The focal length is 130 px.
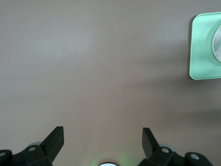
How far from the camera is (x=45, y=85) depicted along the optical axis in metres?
0.607

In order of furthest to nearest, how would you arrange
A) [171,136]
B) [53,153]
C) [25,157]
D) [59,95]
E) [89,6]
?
1. [171,136]
2. [59,95]
3. [89,6]
4. [53,153]
5. [25,157]

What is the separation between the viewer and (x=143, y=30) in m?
0.547

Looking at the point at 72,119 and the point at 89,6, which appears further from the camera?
the point at 72,119

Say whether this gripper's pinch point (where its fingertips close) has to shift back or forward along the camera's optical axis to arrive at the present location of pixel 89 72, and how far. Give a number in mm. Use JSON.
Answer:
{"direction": "forward", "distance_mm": 427}

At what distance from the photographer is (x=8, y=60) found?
0.583 meters

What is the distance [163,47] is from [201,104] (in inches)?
12.65

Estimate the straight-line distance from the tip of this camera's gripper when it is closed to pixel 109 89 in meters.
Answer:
0.445

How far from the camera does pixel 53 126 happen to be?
25.79 inches

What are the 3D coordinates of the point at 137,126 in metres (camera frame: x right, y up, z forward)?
(0.126, -0.201, 0.648)

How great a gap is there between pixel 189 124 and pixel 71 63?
62.2 cm

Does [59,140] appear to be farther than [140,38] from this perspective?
No

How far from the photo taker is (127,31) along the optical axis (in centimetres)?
54.9

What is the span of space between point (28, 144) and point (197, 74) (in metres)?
0.882

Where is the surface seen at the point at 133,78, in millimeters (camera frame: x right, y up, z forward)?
(98, 27, 594)

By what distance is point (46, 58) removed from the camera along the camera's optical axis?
1.901 ft

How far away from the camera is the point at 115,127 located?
2.135ft

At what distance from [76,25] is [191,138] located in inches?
29.61

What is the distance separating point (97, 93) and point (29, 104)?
1.082 ft

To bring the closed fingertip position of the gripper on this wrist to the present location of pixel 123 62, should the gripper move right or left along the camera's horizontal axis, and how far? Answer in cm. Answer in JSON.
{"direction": "right", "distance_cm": 6.0}

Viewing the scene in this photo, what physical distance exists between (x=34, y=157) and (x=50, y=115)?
60.6cm

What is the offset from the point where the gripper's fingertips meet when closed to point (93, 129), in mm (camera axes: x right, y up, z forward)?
(-79, -157, 491)

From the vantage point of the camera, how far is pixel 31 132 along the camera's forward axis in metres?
0.665

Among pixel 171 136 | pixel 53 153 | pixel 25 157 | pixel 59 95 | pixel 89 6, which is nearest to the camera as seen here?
pixel 25 157

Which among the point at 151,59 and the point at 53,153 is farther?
the point at 151,59

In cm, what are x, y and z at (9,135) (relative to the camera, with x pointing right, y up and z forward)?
(-51.7, -25.7, 67.0)

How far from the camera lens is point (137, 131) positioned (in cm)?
65.4
